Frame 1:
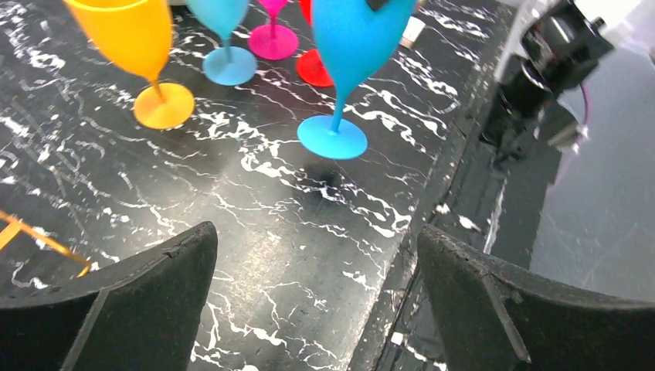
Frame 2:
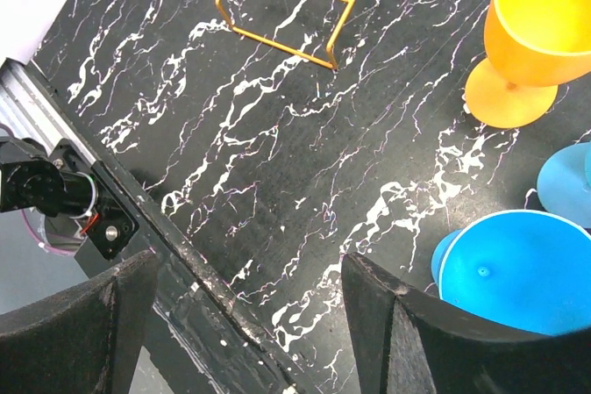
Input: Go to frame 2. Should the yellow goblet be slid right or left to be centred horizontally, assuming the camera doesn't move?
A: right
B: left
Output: B
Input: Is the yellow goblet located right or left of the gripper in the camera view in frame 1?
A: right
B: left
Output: B
